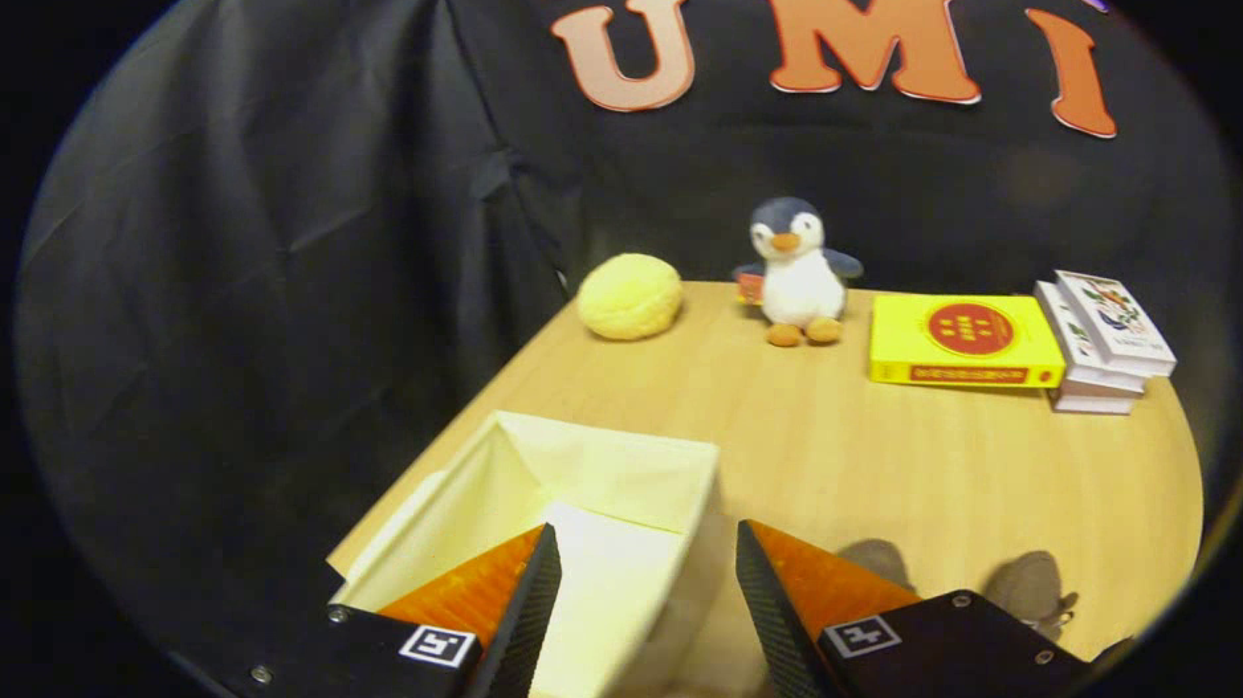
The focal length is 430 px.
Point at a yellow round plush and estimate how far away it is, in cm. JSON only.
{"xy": [628, 293], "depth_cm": 64.2}
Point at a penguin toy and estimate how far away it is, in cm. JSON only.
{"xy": [805, 270], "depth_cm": 56.5}
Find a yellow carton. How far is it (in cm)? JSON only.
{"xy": [952, 339], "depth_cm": 45.0}
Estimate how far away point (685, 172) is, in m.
0.797
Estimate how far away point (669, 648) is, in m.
0.231
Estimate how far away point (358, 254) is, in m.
0.746
